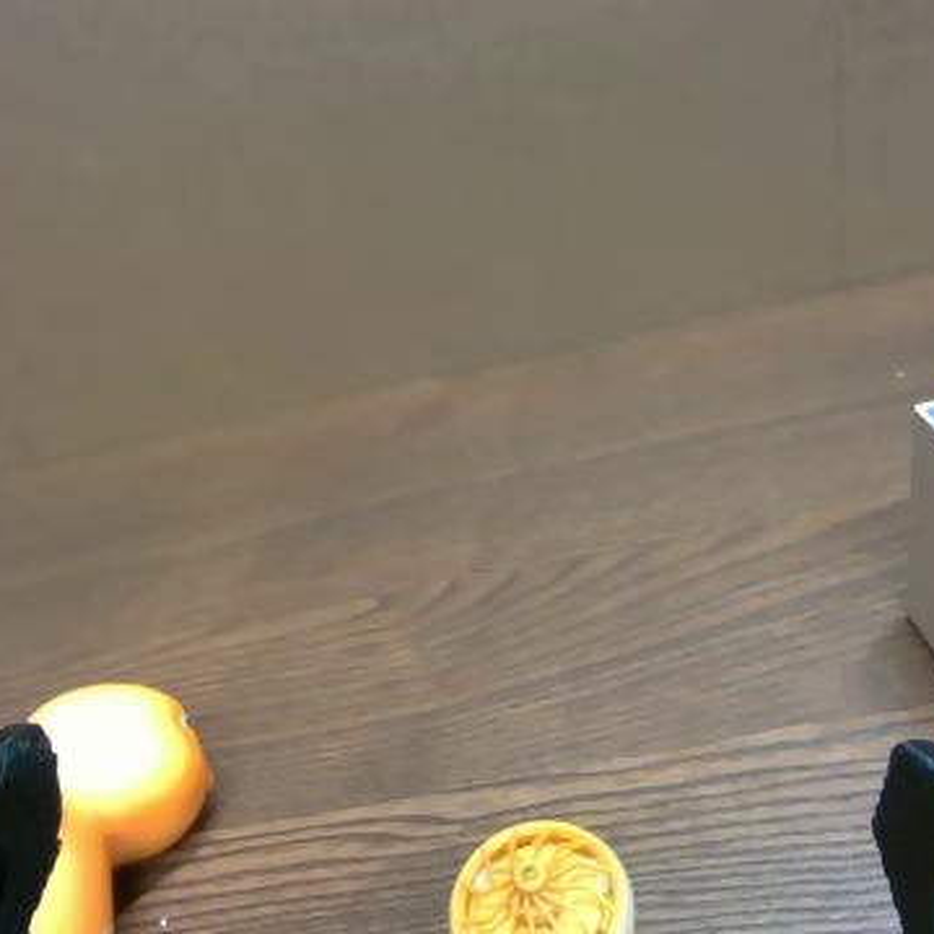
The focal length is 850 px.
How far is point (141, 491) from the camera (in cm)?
56.0
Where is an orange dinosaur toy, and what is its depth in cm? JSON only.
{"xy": [110, 777], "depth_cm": 27.6}
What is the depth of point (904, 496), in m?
0.38
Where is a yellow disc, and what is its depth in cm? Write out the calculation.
Pixel: (540, 888)
Edge pixels: (457, 876), (626, 876)
Size in pixels = 626 − 457 = 169 px
Real size ≈ 4.8 cm
Distance from the camera = focal length × real size / size in pixels = 850 × 4.8 / 169 = 24.1 cm
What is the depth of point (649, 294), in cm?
58.8
